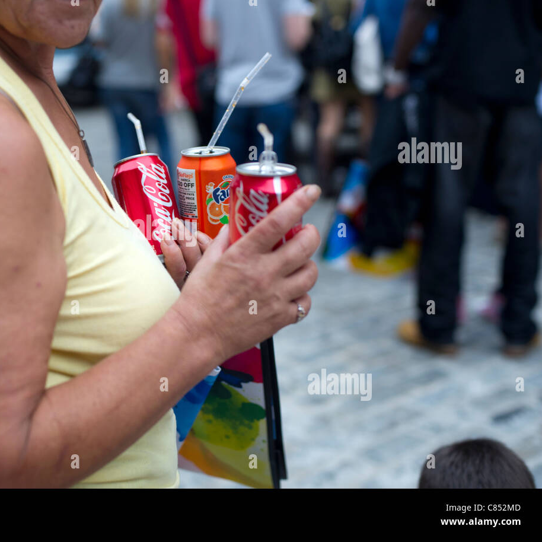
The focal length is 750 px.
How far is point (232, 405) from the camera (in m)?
1.636
